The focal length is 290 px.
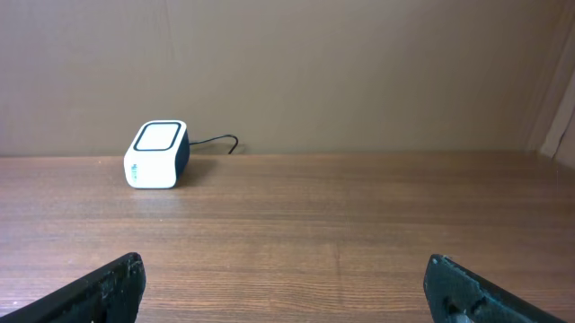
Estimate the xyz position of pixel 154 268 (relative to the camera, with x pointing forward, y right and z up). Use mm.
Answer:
(337, -152, -126)

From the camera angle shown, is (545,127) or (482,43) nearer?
(482,43)

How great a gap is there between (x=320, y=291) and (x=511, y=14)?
586 mm

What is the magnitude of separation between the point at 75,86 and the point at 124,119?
0.11m

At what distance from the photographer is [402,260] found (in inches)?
13.42

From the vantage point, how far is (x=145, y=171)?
1.604 ft

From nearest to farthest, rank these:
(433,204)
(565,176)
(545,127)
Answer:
(433,204) → (565,176) → (545,127)

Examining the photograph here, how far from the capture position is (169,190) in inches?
19.58

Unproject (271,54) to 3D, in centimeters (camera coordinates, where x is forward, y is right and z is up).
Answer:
(55.8, -2.5, 20.4)

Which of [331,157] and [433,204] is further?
[331,157]

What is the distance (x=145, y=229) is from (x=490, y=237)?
462mm

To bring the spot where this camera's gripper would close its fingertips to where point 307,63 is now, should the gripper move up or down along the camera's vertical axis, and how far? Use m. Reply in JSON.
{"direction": "up", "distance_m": 0.223}

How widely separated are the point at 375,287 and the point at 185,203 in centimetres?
30.4

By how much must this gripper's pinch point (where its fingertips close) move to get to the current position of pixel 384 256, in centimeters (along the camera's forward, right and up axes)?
(25.3, 11.9, -8.0)

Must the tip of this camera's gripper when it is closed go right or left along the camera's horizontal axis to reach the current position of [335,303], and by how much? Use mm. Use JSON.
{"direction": "right", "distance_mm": 51}

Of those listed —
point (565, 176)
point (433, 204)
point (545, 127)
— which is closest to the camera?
point (433, 204)

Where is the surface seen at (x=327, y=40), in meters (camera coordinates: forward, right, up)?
(0.545, 0.080, 0.225)

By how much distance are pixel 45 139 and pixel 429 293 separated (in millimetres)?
805

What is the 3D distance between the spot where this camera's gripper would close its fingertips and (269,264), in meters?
0.26

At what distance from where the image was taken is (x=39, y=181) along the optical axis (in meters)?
0.54

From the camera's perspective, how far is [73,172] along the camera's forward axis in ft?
1.87

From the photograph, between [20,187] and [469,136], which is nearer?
[20,187]

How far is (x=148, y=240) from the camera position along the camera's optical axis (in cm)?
38.2

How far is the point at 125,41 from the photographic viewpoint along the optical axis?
554 millimetres

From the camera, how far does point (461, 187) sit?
0.49m

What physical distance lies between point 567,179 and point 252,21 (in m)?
0.63

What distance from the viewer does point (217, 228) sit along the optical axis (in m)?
0.40
